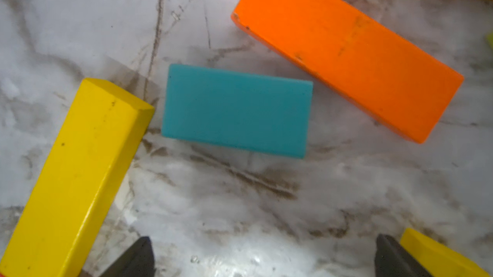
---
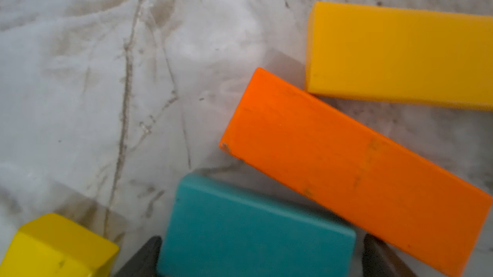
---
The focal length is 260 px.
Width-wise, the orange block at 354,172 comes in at 29 mm.
